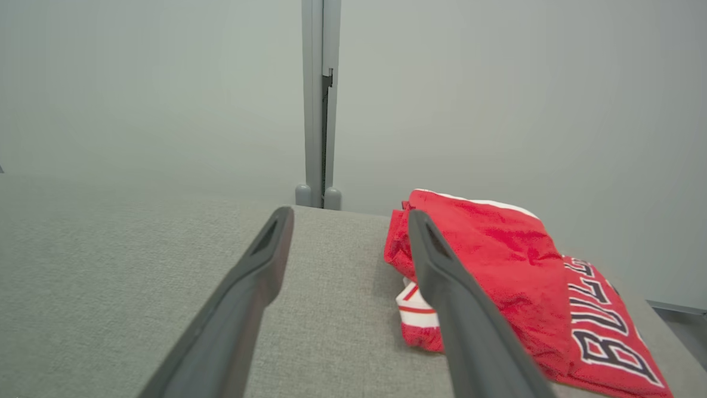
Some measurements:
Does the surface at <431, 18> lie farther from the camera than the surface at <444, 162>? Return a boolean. false
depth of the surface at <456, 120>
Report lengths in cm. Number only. 58.2
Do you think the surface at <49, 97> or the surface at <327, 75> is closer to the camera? surface at <327, 75>
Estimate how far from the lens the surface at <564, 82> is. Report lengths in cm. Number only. 52.1
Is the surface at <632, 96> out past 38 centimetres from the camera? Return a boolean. true
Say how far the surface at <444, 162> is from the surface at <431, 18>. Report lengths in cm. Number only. 27.2
